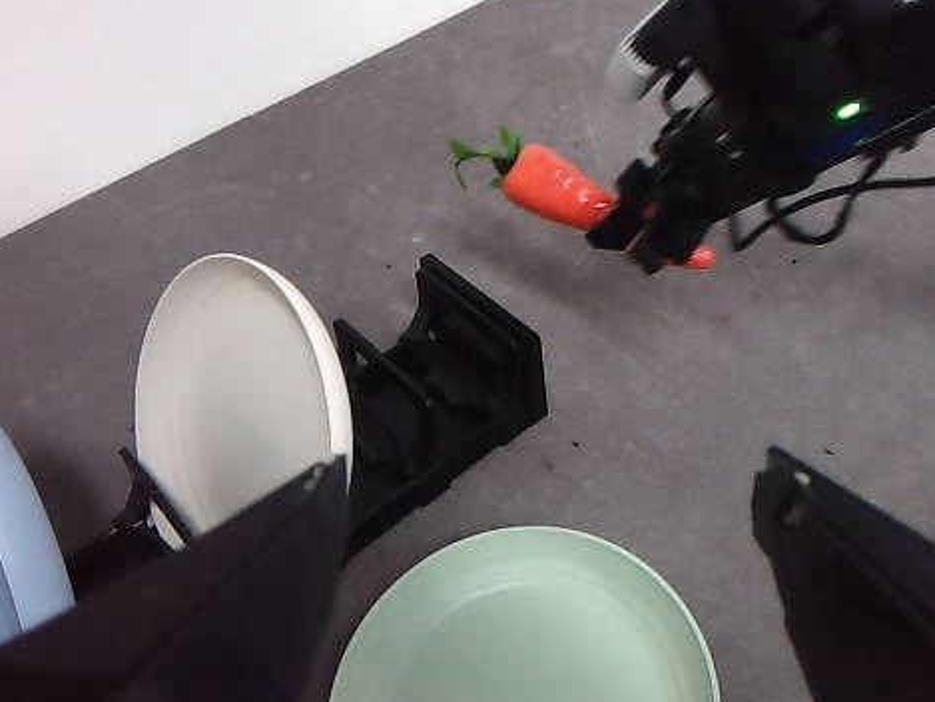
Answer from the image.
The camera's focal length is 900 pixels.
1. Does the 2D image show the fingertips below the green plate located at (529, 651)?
No.
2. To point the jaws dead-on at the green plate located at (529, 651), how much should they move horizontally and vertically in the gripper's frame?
Left: 14 millimeters, then down: 287 millimeters.
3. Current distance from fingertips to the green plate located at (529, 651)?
About 406 millimeters.
